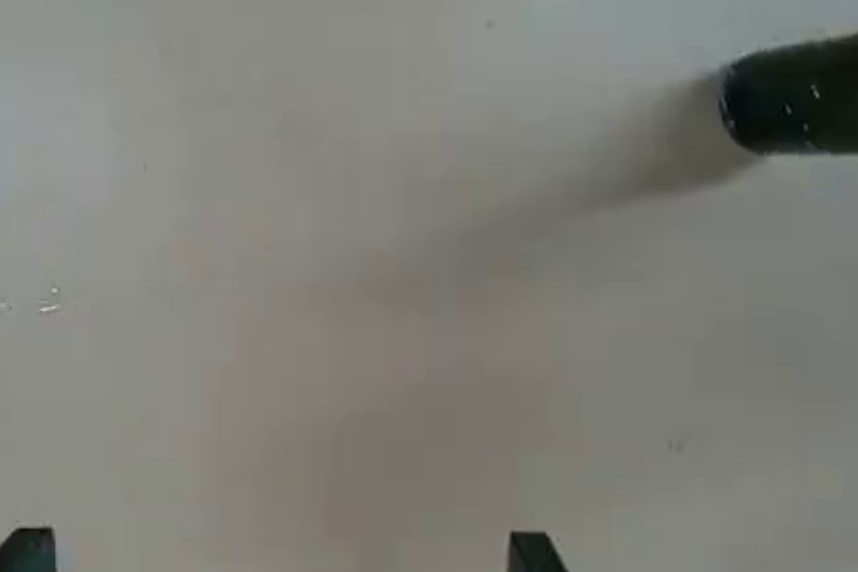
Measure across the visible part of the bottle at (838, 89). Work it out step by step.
True span: about 8.3 cm
Edges: (838, 38), (838, 153)
Span in the image = 153 - 38 = 115 px
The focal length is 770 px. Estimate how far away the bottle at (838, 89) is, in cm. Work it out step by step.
Distance = focal length * true span / span in the image = 770 * 8.3 / 115 = 55.6 cm
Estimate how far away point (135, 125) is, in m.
0.585
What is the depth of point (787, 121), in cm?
57.9
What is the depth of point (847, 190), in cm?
67.5
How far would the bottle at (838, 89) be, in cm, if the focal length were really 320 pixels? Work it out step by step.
Distance = focal length * true span / span in the image = 320 * 8.3 / 115 = 23.1 cm
